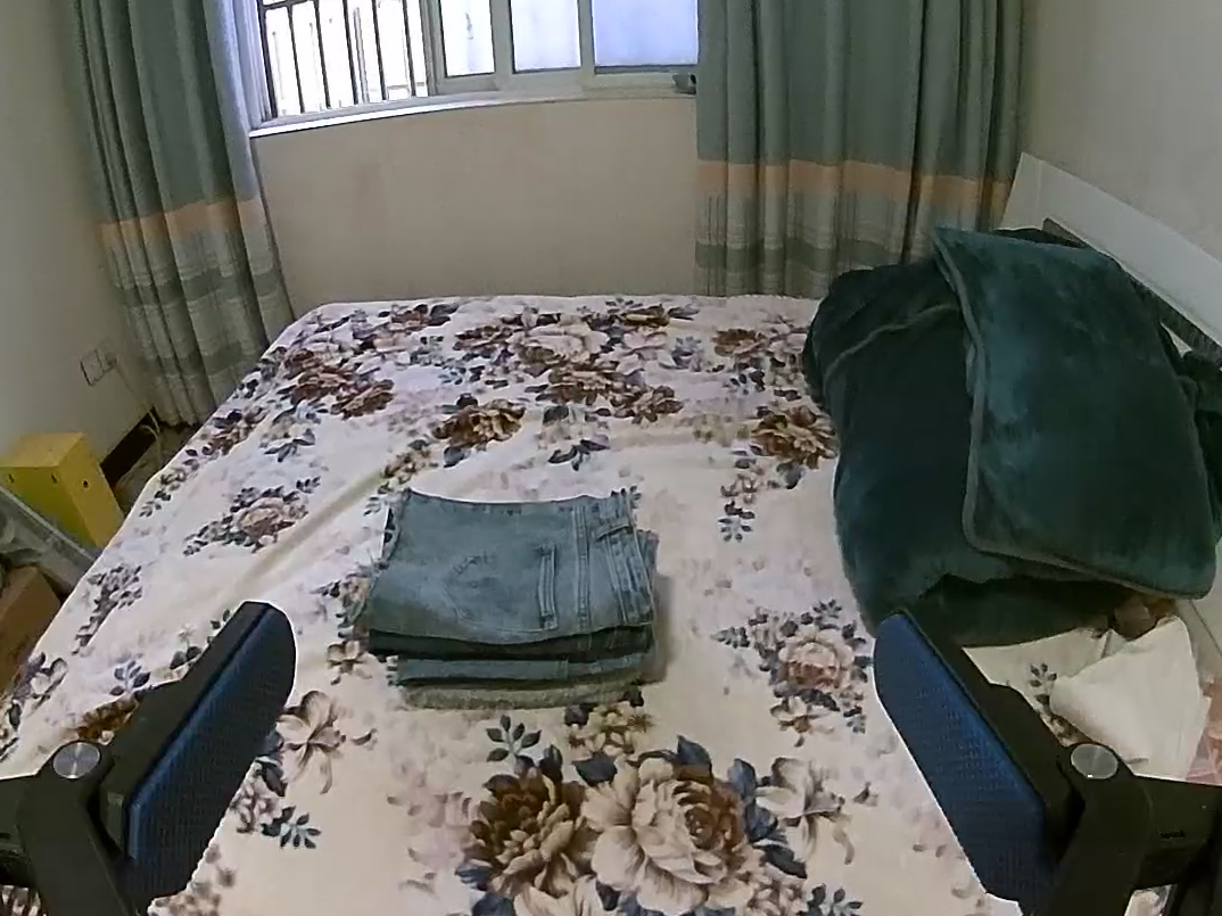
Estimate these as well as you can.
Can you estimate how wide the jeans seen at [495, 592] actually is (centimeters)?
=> Roughly 31.2 cm.
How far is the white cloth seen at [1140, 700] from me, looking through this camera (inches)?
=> About 23.3 in.
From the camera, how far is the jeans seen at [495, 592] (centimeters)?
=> I'd say 77.5 cm.
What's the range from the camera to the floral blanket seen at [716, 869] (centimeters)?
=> Close to 60.6 cm.
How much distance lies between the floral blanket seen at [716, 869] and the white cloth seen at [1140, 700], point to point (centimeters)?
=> roughly 55.7 cm
